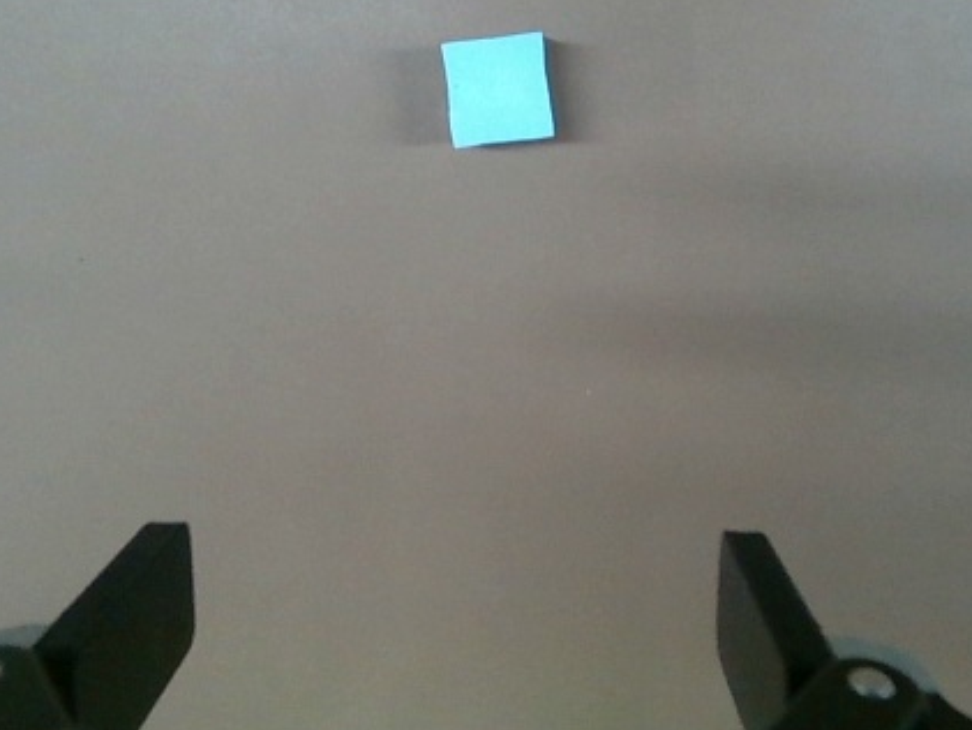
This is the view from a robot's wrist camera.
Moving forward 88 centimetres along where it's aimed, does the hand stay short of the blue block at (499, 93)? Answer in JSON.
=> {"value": false}
